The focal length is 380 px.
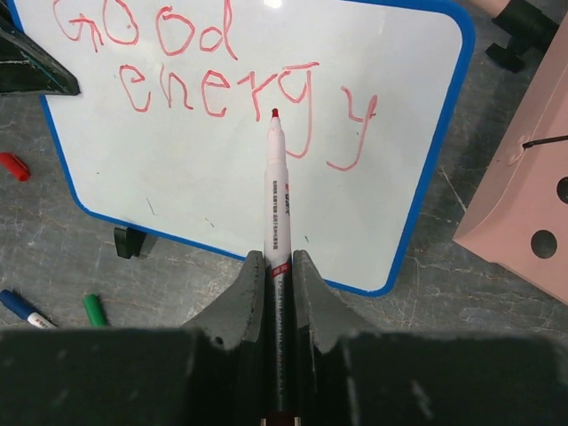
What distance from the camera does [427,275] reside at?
0.33m

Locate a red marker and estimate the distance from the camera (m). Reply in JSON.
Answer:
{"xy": [277, 177], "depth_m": 0.157}

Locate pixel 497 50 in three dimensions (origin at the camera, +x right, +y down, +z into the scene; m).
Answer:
(0.192, -0.146, 0.341)

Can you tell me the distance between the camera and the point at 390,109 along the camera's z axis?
0.719 ft

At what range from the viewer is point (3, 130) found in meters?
0.43

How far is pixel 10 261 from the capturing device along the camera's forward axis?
0.39m

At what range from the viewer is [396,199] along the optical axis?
0.25 metres

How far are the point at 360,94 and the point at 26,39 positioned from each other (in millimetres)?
237

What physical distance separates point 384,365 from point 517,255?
268 millimetres

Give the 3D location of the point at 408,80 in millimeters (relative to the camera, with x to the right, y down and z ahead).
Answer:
(68, -72, 207)

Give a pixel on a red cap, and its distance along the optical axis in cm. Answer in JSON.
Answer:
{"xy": [13, 166], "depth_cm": 40.6}

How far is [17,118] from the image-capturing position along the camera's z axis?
1.412ft

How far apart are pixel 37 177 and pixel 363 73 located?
367 mm

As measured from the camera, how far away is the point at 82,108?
0.956 ft

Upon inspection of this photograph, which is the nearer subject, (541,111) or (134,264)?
(541,111)

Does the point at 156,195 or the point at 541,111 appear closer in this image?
the point at 541,111

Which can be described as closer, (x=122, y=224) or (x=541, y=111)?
(x=541, y=111)

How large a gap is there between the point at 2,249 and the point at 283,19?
37.7 cm

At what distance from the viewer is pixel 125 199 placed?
1.094ft
